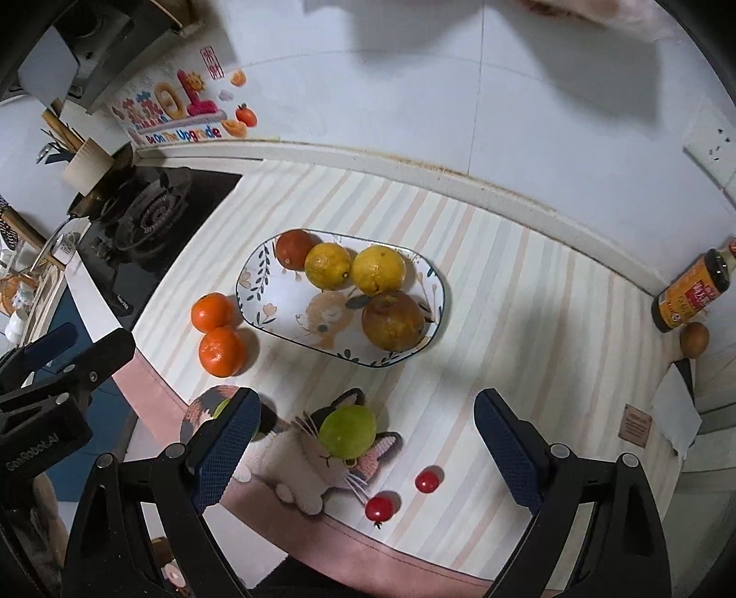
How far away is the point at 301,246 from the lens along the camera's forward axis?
0.350 meters

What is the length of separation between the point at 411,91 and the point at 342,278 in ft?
0.888

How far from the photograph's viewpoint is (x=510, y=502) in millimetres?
241

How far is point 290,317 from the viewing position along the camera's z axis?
361 mm

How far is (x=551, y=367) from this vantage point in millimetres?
297

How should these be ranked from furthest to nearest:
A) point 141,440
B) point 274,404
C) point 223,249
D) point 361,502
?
point 141,440, point 223,249, point 274,404, point 361,502

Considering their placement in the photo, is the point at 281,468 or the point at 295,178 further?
the point at 295,178

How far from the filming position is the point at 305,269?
34.2cm

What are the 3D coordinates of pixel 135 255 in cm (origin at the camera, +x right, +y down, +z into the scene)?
(-52.6, -12.9, 48.1)

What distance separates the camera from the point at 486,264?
0.365 metres

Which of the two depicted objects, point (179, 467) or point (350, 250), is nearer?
point (179, 467)

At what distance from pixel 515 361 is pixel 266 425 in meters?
0.314

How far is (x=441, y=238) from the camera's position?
1.282ft

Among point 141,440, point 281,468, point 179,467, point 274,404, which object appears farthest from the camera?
point 141,440

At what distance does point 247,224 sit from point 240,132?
26.1 centimetres

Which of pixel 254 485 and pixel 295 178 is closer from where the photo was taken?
pixel 254 485

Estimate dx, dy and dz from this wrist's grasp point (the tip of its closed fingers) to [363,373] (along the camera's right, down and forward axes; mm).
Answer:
(-4, 35, 200)

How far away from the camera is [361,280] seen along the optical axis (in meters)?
0.317

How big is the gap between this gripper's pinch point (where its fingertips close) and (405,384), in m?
0.198

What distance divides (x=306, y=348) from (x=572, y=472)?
32.4 centimetres

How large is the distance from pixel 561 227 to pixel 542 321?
0.515ft

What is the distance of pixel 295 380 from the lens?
0.335 metres

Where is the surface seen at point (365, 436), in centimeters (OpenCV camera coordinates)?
(0.0, 12.3, 26.5)

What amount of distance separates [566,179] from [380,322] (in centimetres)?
31.8

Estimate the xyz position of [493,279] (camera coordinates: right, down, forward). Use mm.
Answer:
(172, -44, 355)

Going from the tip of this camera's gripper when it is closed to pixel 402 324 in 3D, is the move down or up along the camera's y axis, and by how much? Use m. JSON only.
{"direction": "up", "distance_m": 0.025}

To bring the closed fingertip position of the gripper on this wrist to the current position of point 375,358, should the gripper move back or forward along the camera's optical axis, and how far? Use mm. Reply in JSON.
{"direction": "forward", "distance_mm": 184}
